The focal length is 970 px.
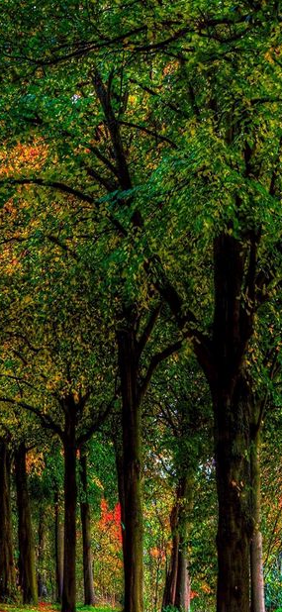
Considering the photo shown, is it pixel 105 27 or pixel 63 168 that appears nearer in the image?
pixel 105 27

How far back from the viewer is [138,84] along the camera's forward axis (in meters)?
18.1

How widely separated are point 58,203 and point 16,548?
4441cm

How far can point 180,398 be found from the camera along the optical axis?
1148 inches

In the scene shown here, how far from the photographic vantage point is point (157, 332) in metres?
25.7

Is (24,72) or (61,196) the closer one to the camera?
(24,72)

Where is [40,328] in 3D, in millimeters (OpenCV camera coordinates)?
(-2295, 498, 22143)

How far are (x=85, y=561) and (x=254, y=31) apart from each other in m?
33.1

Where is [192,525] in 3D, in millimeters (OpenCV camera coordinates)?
(1980, 8419, 38298)

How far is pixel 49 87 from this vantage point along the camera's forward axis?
1524 centimetres

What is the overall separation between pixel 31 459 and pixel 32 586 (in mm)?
4694

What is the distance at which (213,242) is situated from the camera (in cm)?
1855

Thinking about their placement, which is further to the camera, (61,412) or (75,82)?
(61,412)

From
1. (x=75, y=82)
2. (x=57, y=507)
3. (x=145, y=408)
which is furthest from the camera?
(x=57, y=507)

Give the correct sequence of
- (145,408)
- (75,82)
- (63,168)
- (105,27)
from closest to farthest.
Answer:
(105,27) < (75,82) < (63,168) < (145,408)

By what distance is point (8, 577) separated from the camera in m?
38.1

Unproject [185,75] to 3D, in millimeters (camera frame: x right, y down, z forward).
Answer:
(616, -3169, 13189)

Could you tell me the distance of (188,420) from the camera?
99.4 ft

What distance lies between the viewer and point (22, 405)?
30482 mm

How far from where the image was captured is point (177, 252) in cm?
1788

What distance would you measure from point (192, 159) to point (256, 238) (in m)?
4.13

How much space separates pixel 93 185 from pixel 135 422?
237 inches

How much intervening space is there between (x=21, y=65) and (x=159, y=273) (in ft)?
18.8
